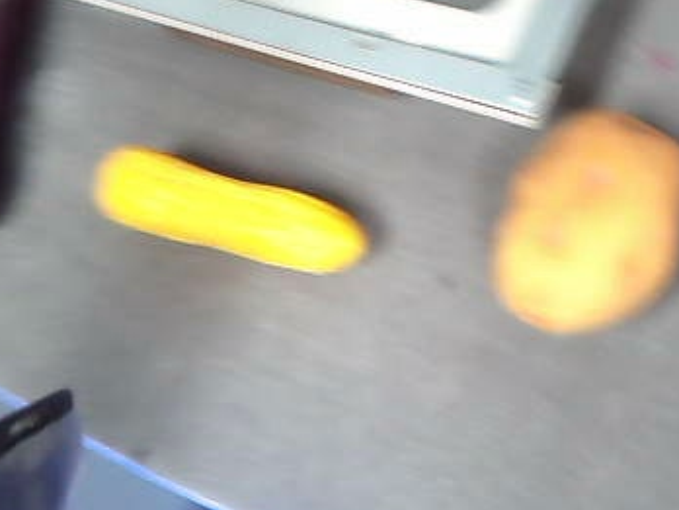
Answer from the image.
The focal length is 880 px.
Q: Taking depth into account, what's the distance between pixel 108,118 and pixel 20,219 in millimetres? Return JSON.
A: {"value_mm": 71}
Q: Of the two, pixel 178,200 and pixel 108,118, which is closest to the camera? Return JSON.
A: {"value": "pixel 178,200"}
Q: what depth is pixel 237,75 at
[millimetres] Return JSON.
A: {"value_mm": 449}
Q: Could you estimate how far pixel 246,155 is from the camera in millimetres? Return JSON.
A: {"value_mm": 435}
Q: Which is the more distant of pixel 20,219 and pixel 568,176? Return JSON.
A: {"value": "pixel 20,219"}
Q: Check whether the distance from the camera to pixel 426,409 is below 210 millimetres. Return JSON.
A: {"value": false}
